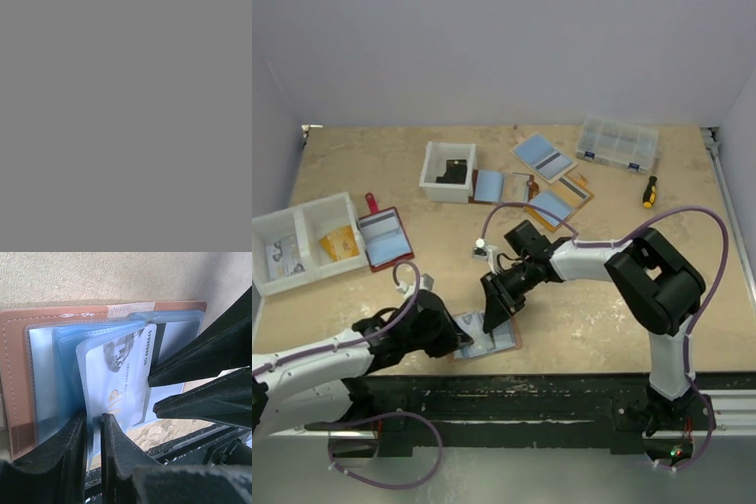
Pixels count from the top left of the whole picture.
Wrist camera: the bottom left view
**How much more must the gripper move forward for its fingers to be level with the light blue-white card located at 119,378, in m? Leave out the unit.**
0.014

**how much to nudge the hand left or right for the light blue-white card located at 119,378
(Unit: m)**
0.015 to the right

